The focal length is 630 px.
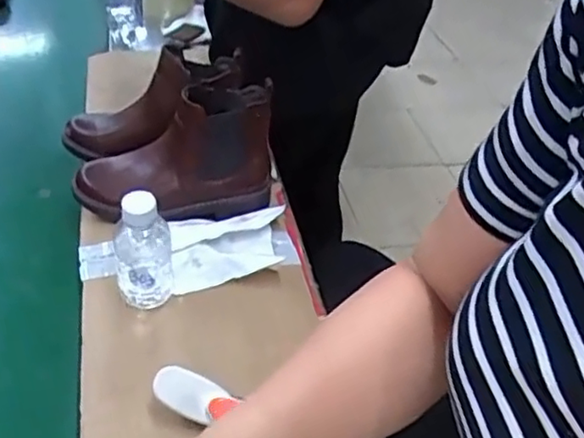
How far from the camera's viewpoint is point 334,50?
951 millimetres

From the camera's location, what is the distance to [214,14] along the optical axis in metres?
1.03

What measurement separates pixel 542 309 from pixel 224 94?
52.4cm

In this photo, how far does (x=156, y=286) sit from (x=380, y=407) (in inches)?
12.82

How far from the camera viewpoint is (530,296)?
0.27 m

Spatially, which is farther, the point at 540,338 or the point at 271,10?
the point at 271,10

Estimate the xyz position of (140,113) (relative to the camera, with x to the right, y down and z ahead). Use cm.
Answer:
(-19.1, -13.3, 78.5)

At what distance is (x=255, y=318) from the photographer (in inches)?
27.10

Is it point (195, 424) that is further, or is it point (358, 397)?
point (195, 424)

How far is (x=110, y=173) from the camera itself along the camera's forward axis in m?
0.74

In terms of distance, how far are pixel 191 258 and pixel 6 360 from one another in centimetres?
22.5

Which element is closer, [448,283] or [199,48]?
[448,283]

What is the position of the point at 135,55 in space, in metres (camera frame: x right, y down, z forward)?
(-0.259, -0.270, 1.030)

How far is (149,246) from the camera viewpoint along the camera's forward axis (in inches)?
24.23

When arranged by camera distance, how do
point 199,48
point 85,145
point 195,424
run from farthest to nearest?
point 199,48, point 85,145, point 195,424

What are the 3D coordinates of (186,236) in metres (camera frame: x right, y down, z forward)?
(-0.121, 0.020, 0.722)

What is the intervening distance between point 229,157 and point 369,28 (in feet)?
1.25

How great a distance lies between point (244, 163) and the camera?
74.4cm

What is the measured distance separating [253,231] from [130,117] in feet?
0.71

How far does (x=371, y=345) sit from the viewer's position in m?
0.37

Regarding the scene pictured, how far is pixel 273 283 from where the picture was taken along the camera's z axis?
0.71m

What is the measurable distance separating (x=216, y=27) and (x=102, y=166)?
38.4 cm

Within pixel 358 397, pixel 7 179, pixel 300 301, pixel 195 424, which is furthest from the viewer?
pixel 7 179
